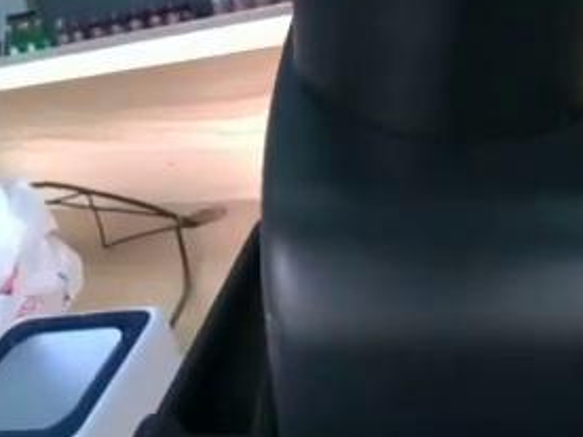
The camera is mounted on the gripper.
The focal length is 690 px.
relative depth the point at (195, 5) wrt the point at (153, 87): 136.6 cm.
range to the point at (239, 176): 64.7 cm.
the point at (60, 410) depth (from camera): 28.8 cm.
the point at (17, 391) distance from viewpoint: 30.7 cm.
